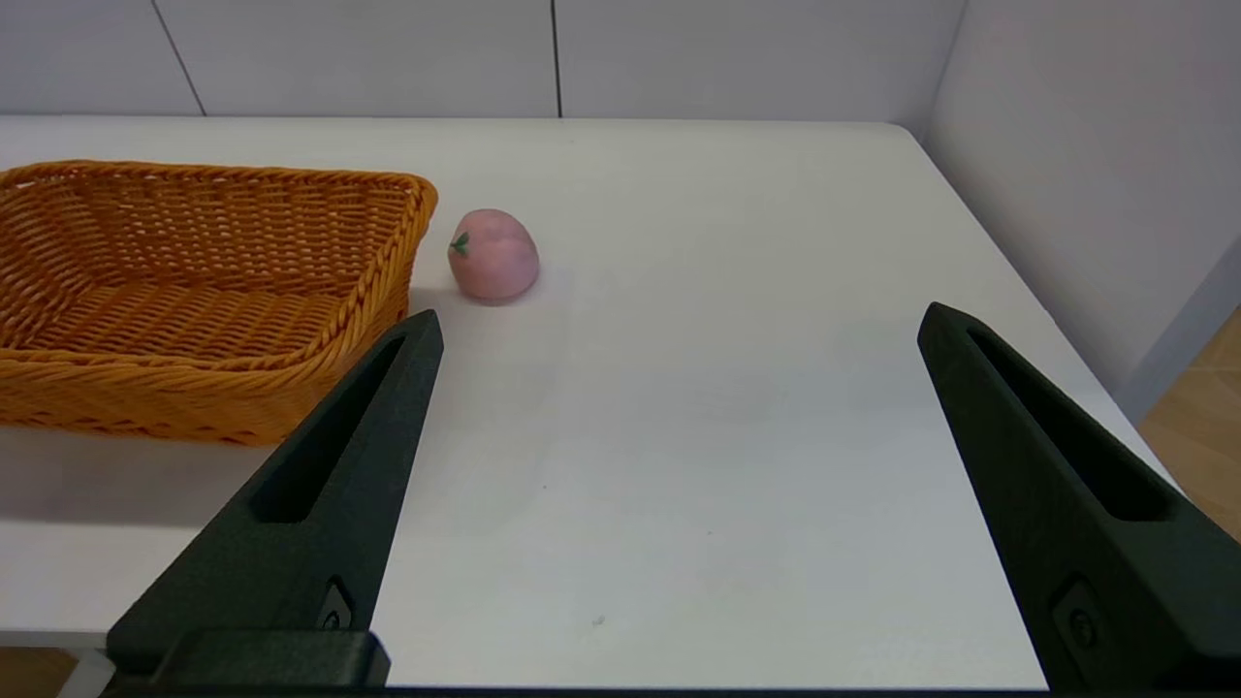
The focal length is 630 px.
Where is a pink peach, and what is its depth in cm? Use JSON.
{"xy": [493, 253], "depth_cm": 40.4}
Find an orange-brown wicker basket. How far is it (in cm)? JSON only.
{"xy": [198, 290], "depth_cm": 43.2}
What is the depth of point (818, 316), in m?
0.409
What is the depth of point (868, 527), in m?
0.288
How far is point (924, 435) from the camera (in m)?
0.330
